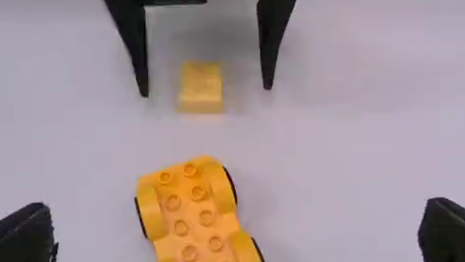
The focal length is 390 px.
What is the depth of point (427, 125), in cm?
30.4
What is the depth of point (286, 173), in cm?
27.4
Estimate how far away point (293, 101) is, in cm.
31.0
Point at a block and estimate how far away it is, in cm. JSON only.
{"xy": [200, 96], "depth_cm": 28.8}
